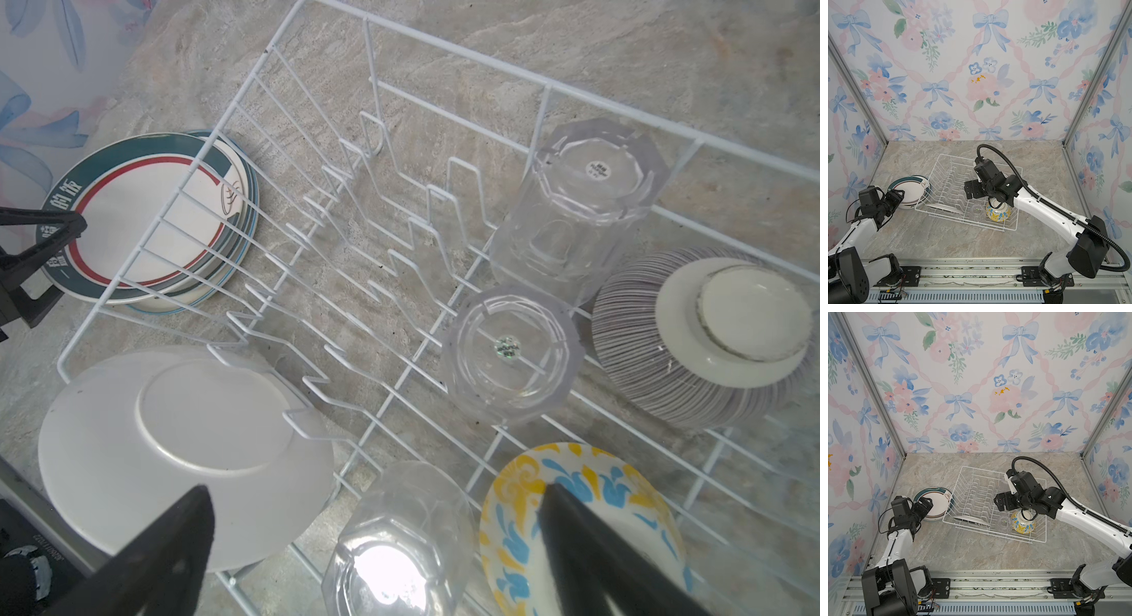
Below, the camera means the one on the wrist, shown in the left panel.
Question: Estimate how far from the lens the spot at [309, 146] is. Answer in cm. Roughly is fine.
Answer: 37 centimeters

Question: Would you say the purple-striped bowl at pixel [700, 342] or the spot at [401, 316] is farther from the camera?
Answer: The spot at [401, 316]

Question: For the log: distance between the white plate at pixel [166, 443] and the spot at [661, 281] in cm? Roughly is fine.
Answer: 30 centimeters

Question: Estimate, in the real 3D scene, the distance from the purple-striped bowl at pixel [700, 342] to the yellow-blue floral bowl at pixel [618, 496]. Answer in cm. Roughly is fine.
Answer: 9 centimeters

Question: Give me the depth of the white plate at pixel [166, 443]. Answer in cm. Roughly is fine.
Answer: 18 centimeters

